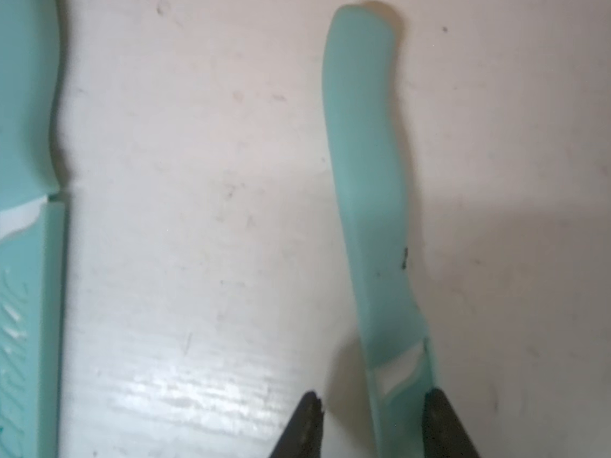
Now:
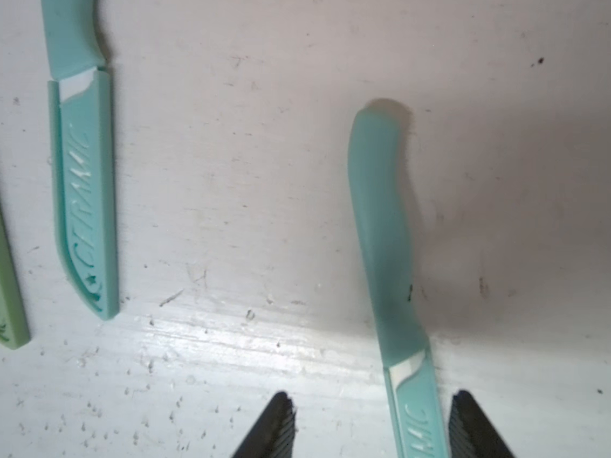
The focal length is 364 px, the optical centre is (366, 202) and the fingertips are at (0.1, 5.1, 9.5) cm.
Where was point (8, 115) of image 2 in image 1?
out of view
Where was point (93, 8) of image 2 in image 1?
[50, 117]
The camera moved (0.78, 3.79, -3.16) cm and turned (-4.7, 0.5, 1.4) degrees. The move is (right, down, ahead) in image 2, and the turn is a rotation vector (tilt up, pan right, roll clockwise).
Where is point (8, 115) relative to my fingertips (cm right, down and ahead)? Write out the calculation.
Match in image 1: out of view, so can't triangulate
Depth ≈ 13.8 cm
Right of the camera ≈ -13.7 cm
Down from the camera ≈ -3.1 cm
Offset = (right, down, depth) - fingertips = (-13.7, -3.1, 13.8) - (0.1, 5.1, 9.5) = (-13.8, -8.2, 4.3) cm
Between the fingers? no
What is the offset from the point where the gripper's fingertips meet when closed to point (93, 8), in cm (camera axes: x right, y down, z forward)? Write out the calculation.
Match in image 1: (50, 117)
Lens distortion: small, but non-square pixels can throw off triangulation
Depth ≈ 13.3 cm
Right of the camera ≈ -10.0 cm
Down from the camera ≈ -6.7 cm
Offset = (right, down, depth) - fingertips = (-10.0, -6.7, 13.3) - (0.1, 5.1, 9.5) = (-10.1, -11.8, 3.8) cm
Between the fingers? no
